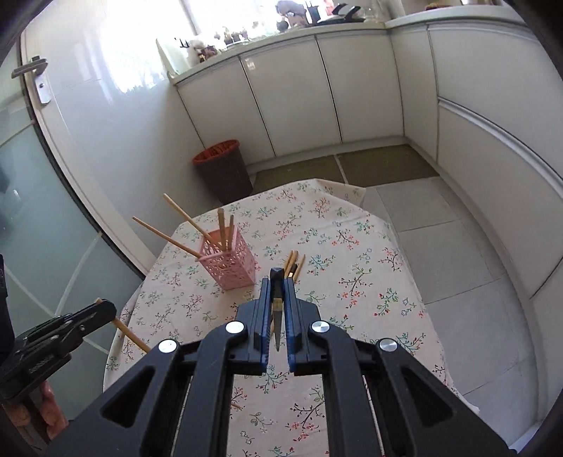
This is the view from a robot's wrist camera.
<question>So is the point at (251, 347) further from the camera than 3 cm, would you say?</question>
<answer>Yes.</answer>
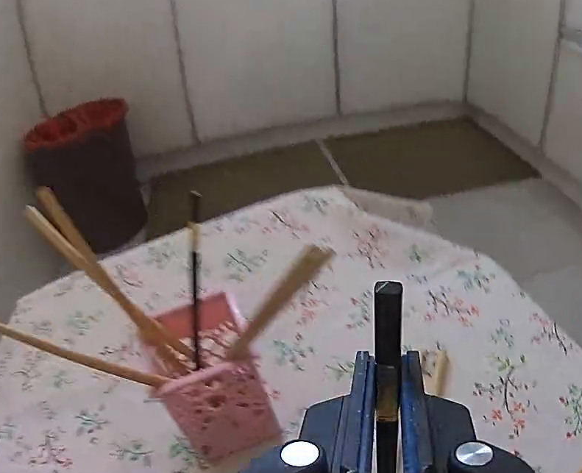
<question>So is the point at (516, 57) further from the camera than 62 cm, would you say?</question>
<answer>Yes.</answer>
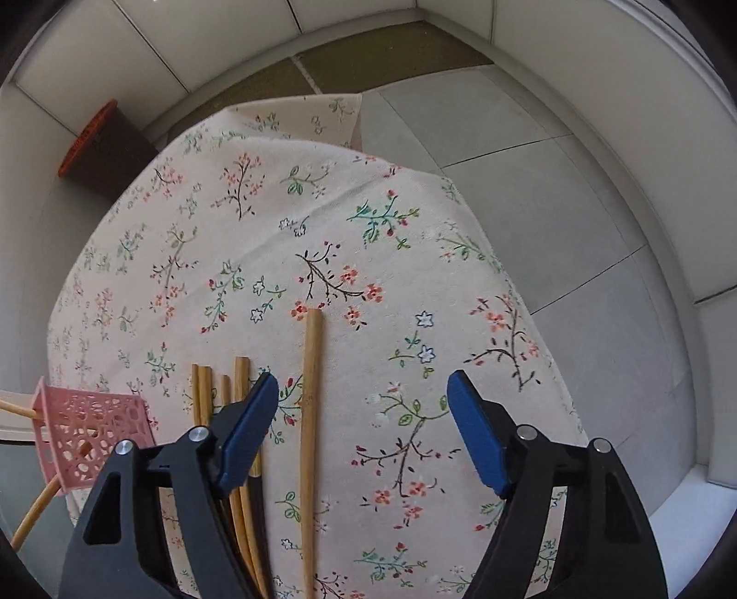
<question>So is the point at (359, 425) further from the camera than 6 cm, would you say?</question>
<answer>Yes.</answer>
